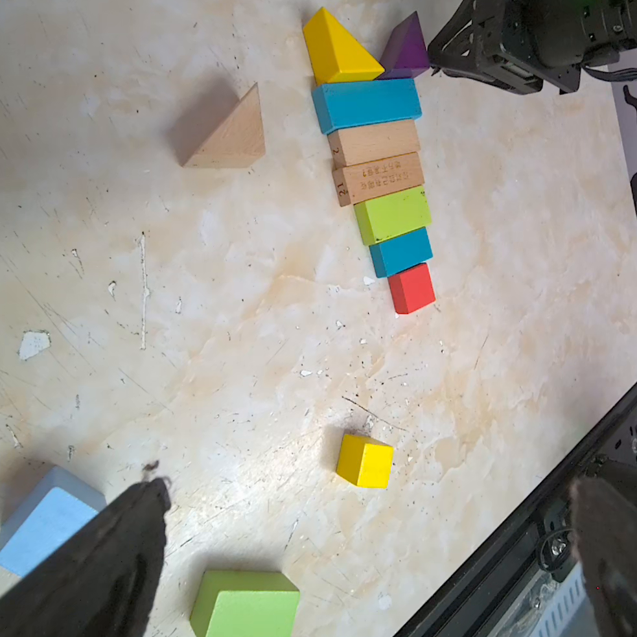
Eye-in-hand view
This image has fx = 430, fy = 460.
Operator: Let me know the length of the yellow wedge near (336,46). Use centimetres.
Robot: 5.0 centimetres
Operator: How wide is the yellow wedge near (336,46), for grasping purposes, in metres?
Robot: 0.035 metres
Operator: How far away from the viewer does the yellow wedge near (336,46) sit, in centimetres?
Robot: 28.7 centimetres
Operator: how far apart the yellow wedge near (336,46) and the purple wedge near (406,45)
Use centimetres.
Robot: 6.7 centimetres
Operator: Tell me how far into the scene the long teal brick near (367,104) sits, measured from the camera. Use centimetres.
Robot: 31.5 centimetres
